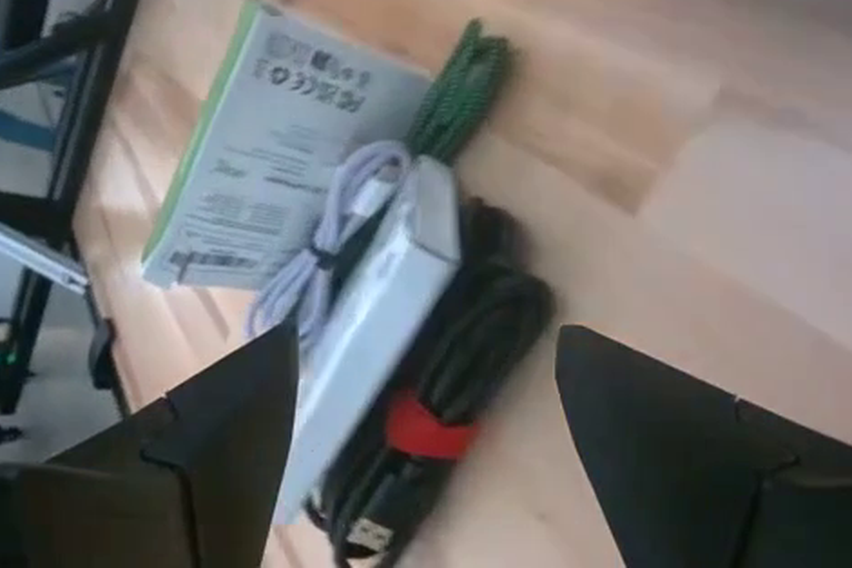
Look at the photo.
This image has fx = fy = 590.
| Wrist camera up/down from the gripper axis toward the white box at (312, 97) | up |
